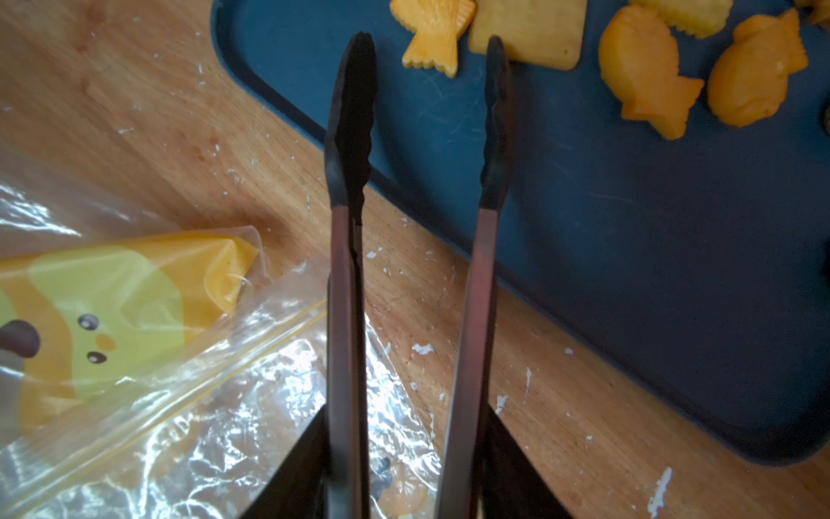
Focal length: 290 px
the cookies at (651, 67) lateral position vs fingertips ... 11.8 cm right
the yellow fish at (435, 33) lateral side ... right
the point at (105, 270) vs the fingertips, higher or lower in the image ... higher
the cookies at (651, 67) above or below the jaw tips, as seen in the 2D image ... above
